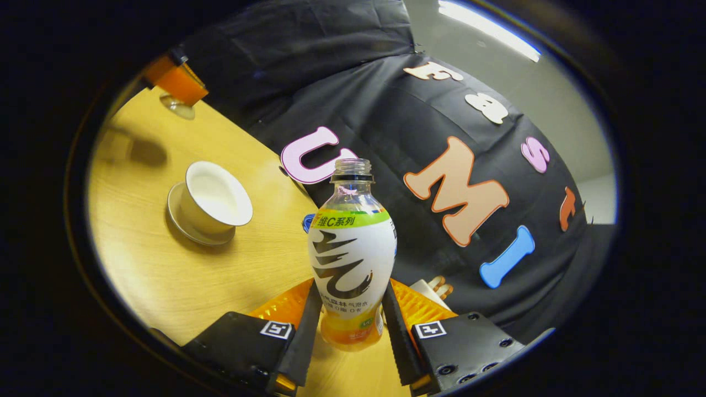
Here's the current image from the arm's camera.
1. Any idea how far pixel column 432, row 236 is from pixel column 323, row 187 in metres? Just the number.
0.425
2. Give me the range from the camera to pixel column 321, row 256. I need it in metres. Just the number.
0.095
3. Work out which of pixel column 426, row 272 and pixel column 323, row 187 is closer to the camera.
pixel column 426, row 272
4. Along the viewing direction, how far away is pixel column 267, row 87 in metres? Just the number.
0.627
5. Please report the distance between the lens and pixel column 477, row 161. I need it in metres. Just the number.
0.489
